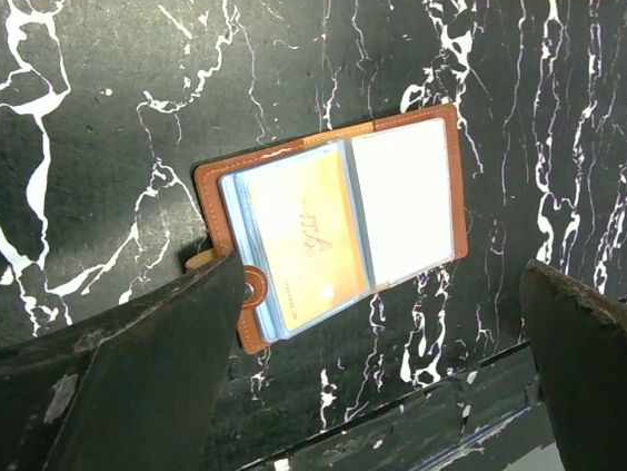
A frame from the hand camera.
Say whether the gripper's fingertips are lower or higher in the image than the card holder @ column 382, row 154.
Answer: lower
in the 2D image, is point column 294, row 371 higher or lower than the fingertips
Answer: lower
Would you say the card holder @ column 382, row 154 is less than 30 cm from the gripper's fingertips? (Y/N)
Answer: Y
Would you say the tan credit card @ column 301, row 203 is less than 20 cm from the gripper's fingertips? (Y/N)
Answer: Y
